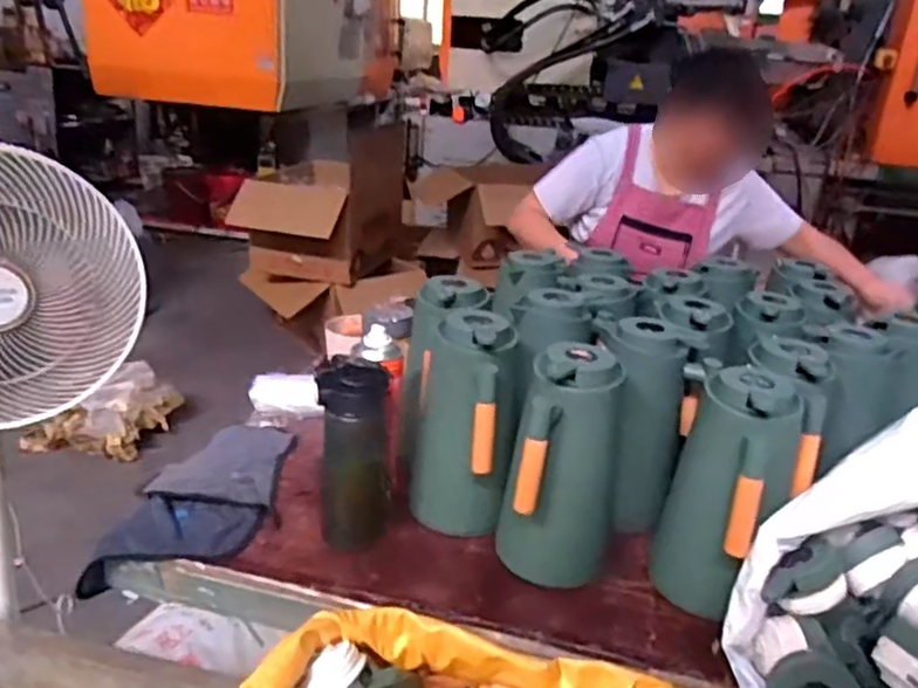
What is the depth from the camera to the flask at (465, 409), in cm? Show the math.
Edge pixels: (478, 309), (455, 536)
Physical span parallel to the image plane ≈ 26.9 cm
Span in the image = √((478 - 455)² + (536 - 309)²) = 228 px
Focal length ≈ 750 px
Distance = focal length × physical span / span in the image = 750 × 26.9 / 228 = 88.5 cm
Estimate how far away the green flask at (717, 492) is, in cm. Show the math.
Edge pixels: (769, 370), (689, 613)
Physical span parallel to the image plane ≈ 27.1 cm
Span in the image = √((769 - 689)² + (613 - 370)²) = 256 px
Distance = focal length × physical span / span in the image = 750 × 27.1 / 256 = 79.4 cm
